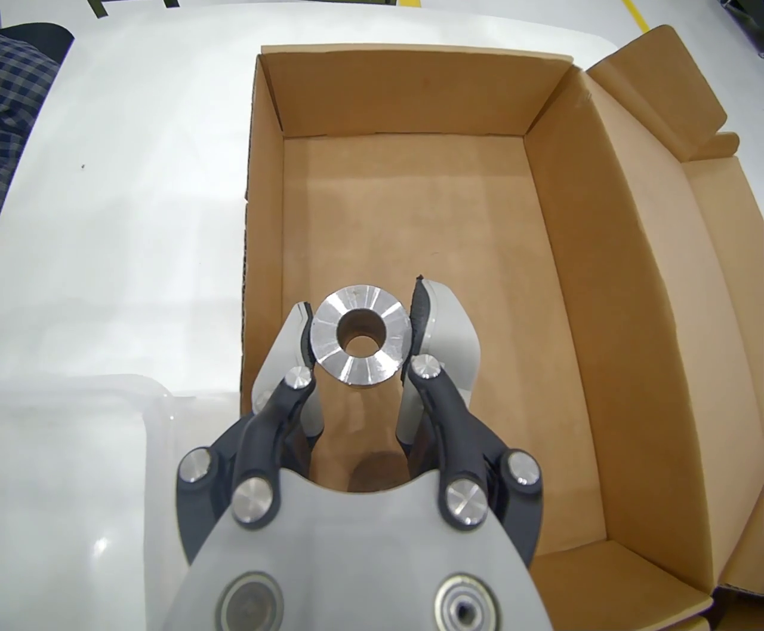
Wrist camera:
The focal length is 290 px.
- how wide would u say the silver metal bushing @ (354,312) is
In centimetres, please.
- 3.8 centimetres wide.
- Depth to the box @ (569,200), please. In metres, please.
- 0.187 metres from the camera.
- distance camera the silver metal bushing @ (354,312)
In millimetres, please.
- The silver metal bushing @ (354,312) sits about 112 millimetres away.
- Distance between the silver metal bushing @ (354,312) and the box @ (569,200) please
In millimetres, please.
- Roughly 178 millimetres in a straight line.
